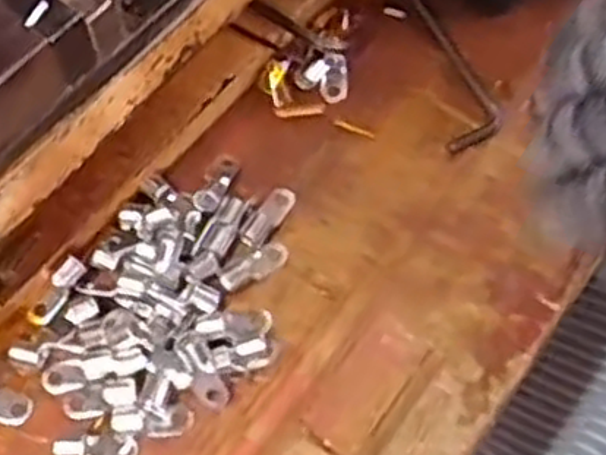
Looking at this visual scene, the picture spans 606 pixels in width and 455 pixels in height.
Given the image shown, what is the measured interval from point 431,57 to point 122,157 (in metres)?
0.155

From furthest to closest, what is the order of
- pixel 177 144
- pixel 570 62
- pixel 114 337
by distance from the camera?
pixel 177 144
pixel 114 337
pixel 570 62

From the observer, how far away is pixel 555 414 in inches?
24.24

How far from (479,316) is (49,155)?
0.188 meters

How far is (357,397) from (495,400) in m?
0.055

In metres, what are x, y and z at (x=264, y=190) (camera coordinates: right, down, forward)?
(-0.018, -0.017, 0.440)

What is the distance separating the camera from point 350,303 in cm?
41.3

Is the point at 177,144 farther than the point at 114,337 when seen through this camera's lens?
Yes

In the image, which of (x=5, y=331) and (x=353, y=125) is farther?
(x=353, y=125)

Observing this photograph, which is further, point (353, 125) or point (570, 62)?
point (353, 125)

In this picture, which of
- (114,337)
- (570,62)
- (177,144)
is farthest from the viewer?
(177,144)

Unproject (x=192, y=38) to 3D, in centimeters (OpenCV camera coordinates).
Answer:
(-4.6, -7.8, 39.2)

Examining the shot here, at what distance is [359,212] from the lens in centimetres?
43.0

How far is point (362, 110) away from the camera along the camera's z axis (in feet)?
1.489

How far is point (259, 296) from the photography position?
0.413 m

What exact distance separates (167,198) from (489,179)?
14.5cm

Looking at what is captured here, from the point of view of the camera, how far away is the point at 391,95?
45.3cm

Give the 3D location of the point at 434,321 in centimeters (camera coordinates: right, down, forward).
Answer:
(5.5, 3.9, 40.7)

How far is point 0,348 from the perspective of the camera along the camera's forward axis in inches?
15.70

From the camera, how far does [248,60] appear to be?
1.475 feet

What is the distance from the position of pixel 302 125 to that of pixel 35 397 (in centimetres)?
17.0

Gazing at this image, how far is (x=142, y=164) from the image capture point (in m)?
0.431

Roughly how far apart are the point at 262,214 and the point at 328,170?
0.039 meters
